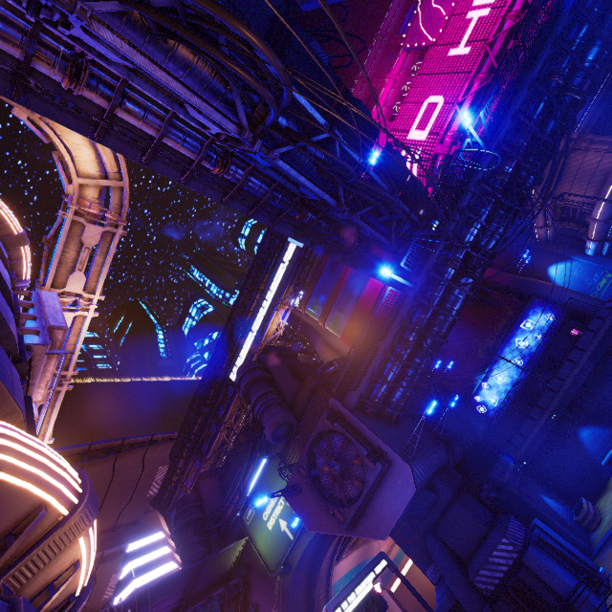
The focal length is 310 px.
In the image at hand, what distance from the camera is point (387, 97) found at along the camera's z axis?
34.8 metres

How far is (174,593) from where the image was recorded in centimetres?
2092

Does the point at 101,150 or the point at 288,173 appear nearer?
the point at 288,173

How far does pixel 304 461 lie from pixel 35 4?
19837 millimetres

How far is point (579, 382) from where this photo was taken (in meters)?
21.4

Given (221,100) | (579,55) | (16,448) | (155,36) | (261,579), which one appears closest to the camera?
(16,448)

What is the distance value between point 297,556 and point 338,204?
85.9ft

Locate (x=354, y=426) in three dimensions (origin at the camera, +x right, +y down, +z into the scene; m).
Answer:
(2.69, 6.67, 17.02)

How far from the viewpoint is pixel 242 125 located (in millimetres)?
8555

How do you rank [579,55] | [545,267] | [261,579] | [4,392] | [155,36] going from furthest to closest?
1. [545,267]
2. [261,579]
3. [579,55]
4. [155,36]
5. [4,392]

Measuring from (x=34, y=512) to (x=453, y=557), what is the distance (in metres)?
20.6

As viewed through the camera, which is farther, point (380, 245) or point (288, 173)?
point (380, 245)

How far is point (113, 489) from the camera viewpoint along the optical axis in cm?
962

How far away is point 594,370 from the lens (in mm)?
21094

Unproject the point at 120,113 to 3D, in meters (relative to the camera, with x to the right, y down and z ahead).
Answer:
(-5.92, -6.13, 9.74)

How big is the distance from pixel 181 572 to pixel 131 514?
46.8ft

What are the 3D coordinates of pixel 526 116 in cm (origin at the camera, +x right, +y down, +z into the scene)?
(1083, -932, 1503)

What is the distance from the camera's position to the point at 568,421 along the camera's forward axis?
70.6 feet

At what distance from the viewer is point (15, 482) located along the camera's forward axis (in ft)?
11.7

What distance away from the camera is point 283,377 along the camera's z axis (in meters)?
28.8

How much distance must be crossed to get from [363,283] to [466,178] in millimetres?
27025

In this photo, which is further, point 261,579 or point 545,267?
point 545,267

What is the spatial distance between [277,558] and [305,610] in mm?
5389
